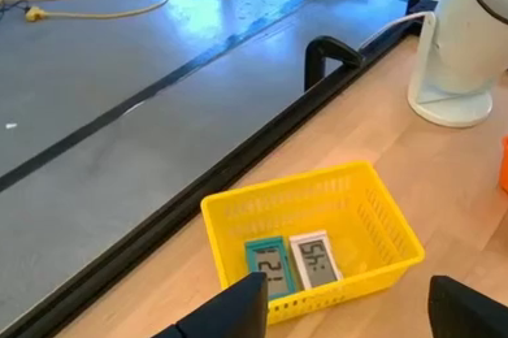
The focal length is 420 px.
### Are my fingertips within 20 centimeters of the yellow bin @ <361, 239>? Yes or no?
no

